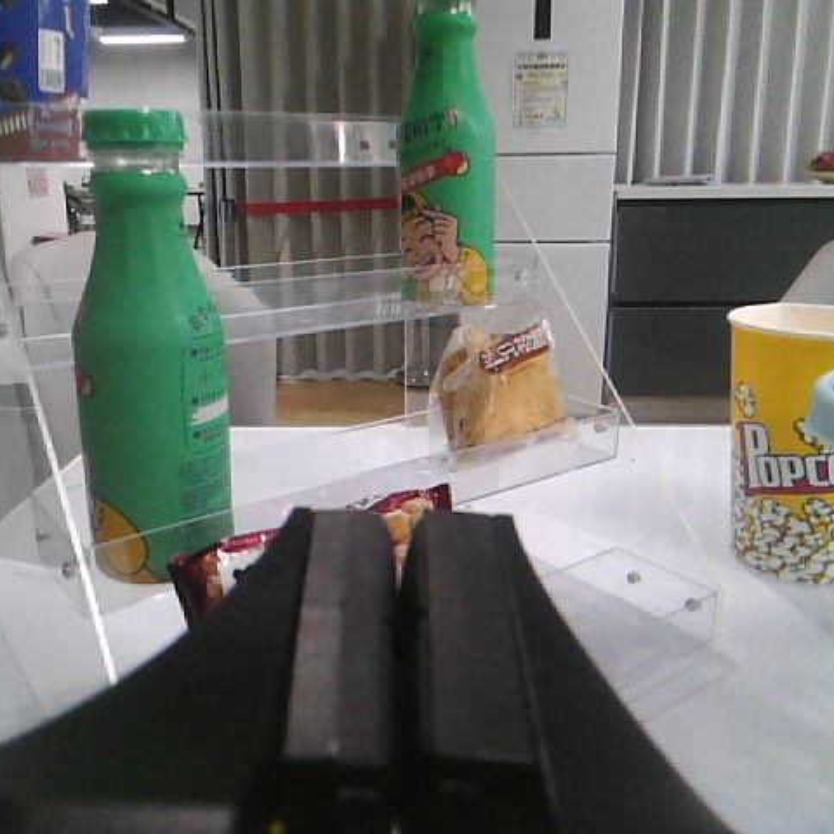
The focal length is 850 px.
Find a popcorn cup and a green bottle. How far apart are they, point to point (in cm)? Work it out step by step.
Popcorn cup: pixel (793, 482), depth ≈ 57.0 cm
Green bottle: pixel (148, 330), depth ≈ 35.9 cm
Offset across the image ≈ 37.7 cm
Depth offset = 57.0 − 35.9 = 21.1 cm
Distance = √(offset across the image² + depth offset²) = √(37.7² + 21.1²) = 43.2 cm
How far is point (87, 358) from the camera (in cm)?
36.6
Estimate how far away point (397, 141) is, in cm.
55.7
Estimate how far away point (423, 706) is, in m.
0.075
